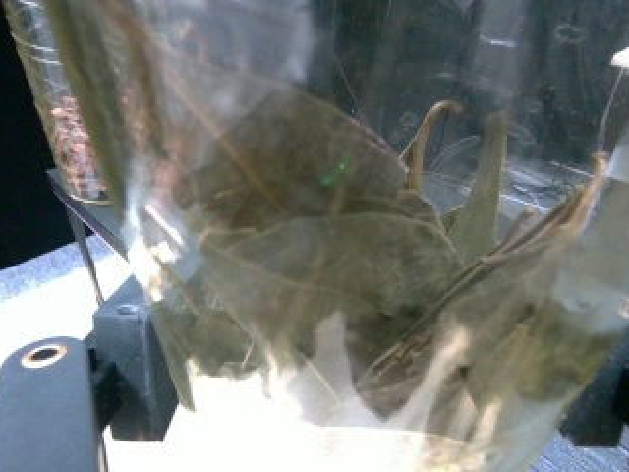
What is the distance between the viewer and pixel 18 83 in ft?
3.232

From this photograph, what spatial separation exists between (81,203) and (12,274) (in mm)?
1243

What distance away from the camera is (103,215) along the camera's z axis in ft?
0.834

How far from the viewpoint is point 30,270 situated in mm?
1249

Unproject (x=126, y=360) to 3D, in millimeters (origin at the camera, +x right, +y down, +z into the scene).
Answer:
(-31, 21, 71)

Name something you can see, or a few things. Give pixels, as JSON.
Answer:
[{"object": "jar", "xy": [337, 256]}]

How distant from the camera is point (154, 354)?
7.2 cm

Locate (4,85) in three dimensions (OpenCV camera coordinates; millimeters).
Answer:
(-713, -346, 967)

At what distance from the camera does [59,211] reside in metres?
1.185

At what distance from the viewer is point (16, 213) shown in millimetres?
1106

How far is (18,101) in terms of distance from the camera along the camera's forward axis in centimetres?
99.9

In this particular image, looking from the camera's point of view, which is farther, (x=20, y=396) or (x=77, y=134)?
(x=77, y=134)

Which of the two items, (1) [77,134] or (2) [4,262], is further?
(2) [4,262]

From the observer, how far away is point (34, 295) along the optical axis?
19.21 inches

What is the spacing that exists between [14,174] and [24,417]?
124.9 cm

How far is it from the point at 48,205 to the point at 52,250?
0.492 feet

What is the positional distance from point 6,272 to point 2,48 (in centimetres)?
64.6

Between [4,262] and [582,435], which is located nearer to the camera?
[582,435]
